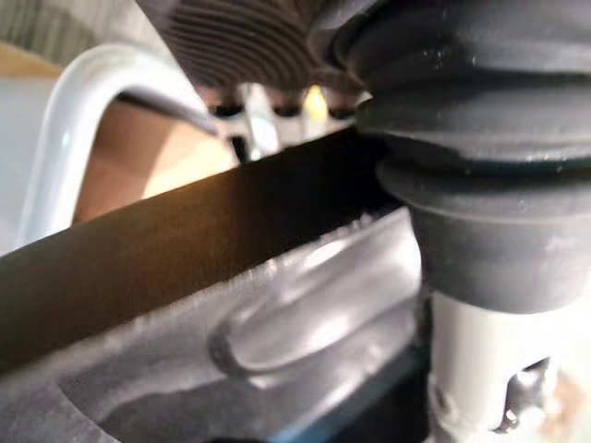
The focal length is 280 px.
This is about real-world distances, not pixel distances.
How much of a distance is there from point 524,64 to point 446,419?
0.091m

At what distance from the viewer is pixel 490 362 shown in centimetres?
6.8

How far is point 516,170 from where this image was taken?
51mm

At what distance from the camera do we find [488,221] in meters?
0.056

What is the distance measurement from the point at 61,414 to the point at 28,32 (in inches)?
30.25

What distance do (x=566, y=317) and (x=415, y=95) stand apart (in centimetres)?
5.8

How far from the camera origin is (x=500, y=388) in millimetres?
68

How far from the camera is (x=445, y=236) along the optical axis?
6.5 centimetres

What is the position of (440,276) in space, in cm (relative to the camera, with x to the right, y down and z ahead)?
(3.5, 1.2, 7.2)

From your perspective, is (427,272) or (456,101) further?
(427,272)

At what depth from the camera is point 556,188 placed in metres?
0.048

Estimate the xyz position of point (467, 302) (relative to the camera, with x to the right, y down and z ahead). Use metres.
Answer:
(0.040, 0.018, 0.069)

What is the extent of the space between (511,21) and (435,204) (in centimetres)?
3.1

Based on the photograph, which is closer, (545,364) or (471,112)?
(471,112)

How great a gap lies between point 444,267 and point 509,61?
1.74 inches

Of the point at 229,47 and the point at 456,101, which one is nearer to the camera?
the point at 456,101

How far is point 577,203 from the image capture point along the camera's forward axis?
48 mm

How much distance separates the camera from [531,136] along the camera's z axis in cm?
4.6

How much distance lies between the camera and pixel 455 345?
0.073 metres

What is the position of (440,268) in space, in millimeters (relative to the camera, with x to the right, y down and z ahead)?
(35, 10, 71)
